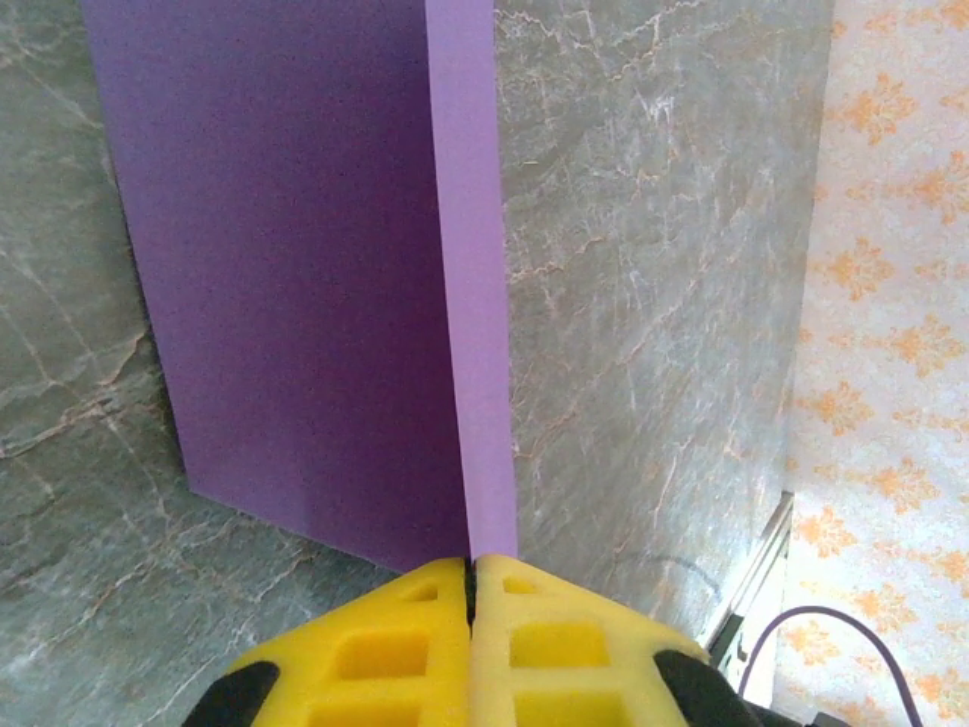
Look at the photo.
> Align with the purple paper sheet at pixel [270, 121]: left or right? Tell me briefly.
The purple paper sheet at pixel [270, 121]? left.
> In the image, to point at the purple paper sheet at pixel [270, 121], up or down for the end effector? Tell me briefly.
Up from the camera's view.
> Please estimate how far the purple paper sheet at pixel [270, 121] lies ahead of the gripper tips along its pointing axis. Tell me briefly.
Still 0.6 in.
